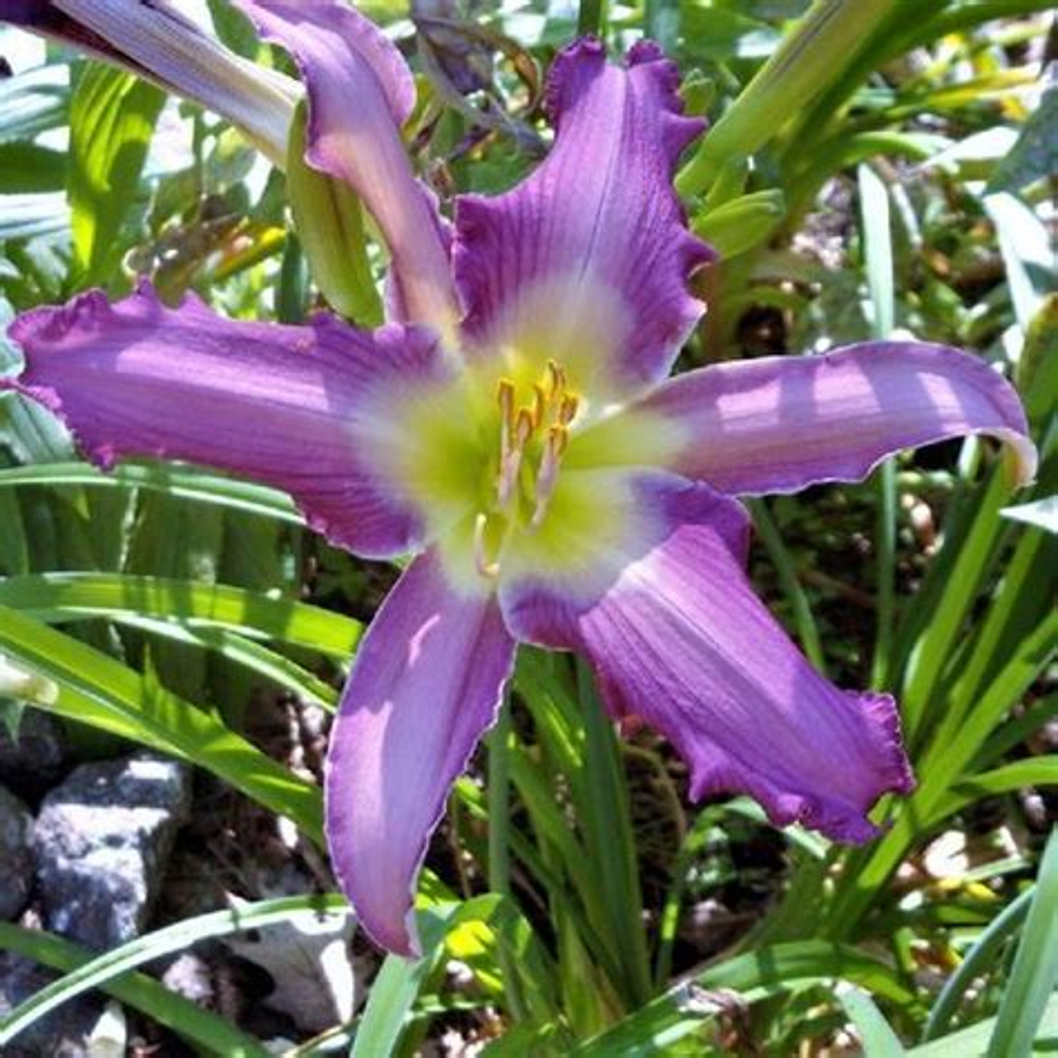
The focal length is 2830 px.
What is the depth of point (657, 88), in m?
0.53
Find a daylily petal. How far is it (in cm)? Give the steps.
Position in the image: (719, 672)
Edge pixels: (523, 579), (876, 829)
Size in pixels = √((876 − 523)² + (829 − 579)²) = 433 px
True size ≈ 7.7 cm
Distance = focal length × true size ÷ size in pixels = 2830 × 7.7 ÷ 433 = 50.3 cm
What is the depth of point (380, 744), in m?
0.49
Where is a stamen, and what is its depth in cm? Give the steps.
Position in the image: (547, 474)
Edge pixels: (532, 532), (561, 427)
Size in pixels = √((561 − 532)² + (532 − 427)²) = 109 px
True size ≈ 2.0 cm
Distance = focal length × true size ÷ size in pixels = 2830 × 2.0 ÷ 109 = 51.9 cm
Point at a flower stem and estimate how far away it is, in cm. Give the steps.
Position in the image: (503, 842)
Edge pixels: (505, 693), (516, 1021)
Size in pixels = √((516 − 505)² + (1021 − 693)²) = 328 px
True size ≈ 6.8 cm
Distance = focal length × true size ÷ size in pixels = 2830 × 6.8 ÷ 328 = 58.7 cm
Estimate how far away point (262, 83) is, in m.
0.53
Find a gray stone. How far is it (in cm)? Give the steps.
Position in the image: (108, 847)
Edge pixels: (70, 936), (148, 755)
Size in pixels = √((148 − 70)² + (936 − 755)²) = 197 px
True size ≈ 4.9 cm
Distance = focal length × true size ÷ size in pixels = 2830 × 4.9 ÷ 197 = 70.4 cm
